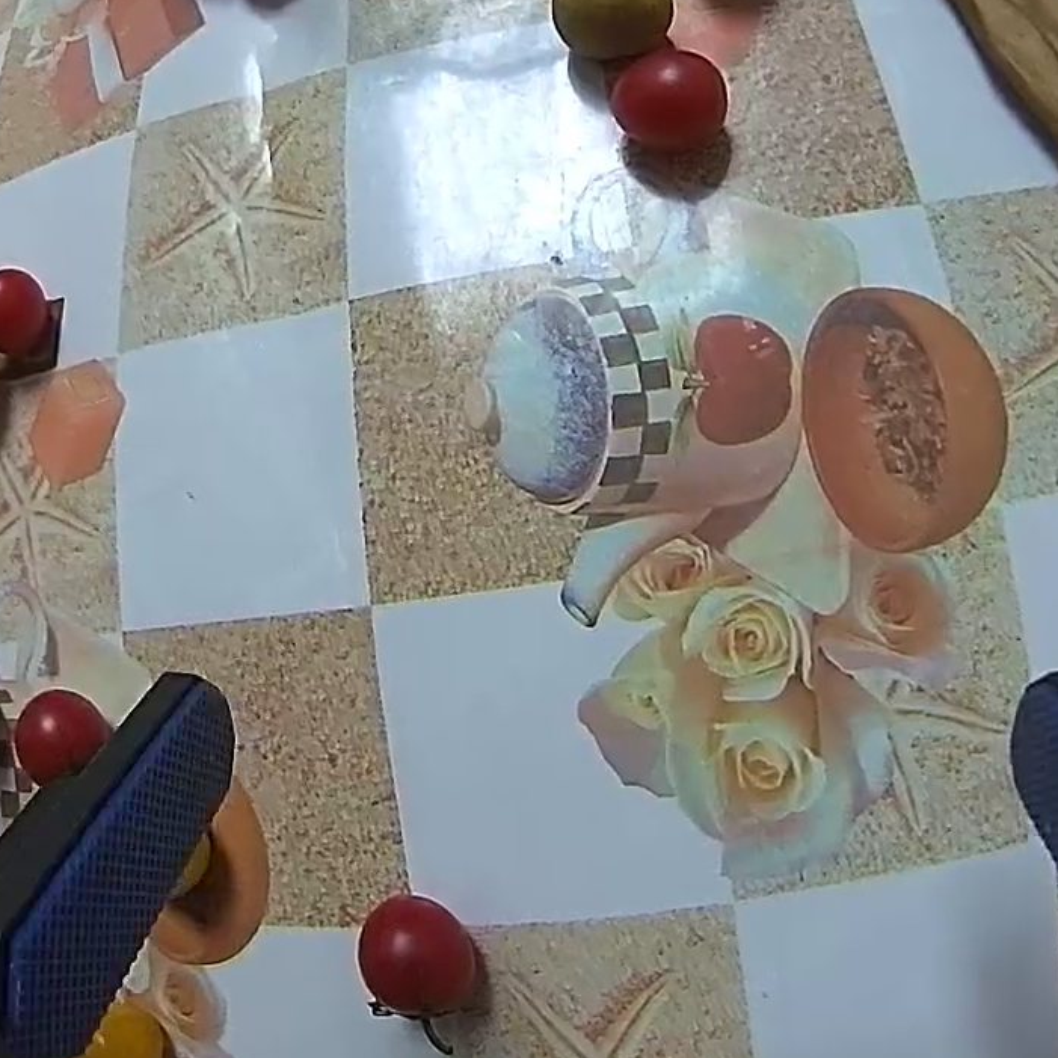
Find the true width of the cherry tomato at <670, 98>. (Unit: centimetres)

Around 2.4 cm

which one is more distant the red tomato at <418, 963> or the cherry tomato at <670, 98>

The cherry tomato

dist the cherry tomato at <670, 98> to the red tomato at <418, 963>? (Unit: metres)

Around 0.173 m

